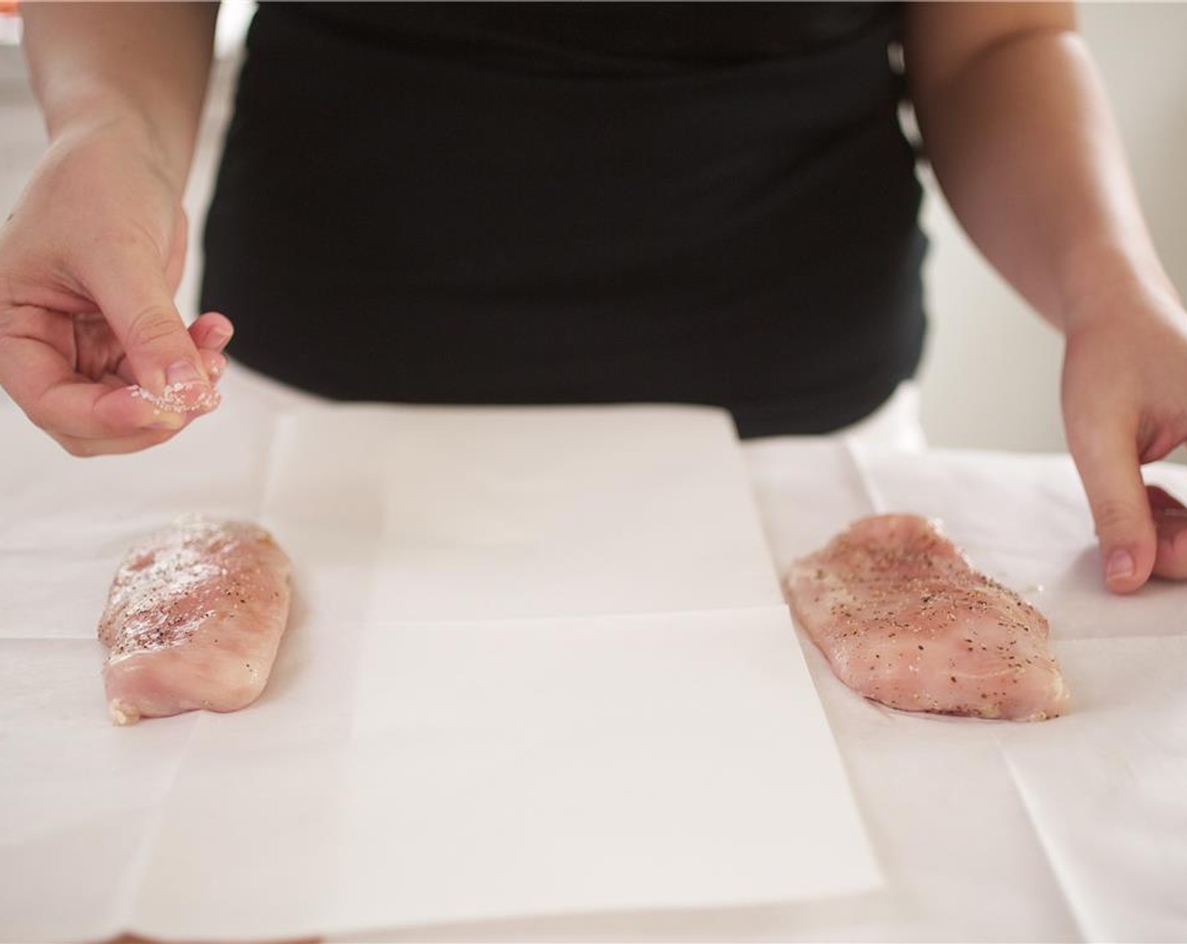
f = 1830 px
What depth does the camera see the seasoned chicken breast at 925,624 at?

Estimated at 75.4cm.

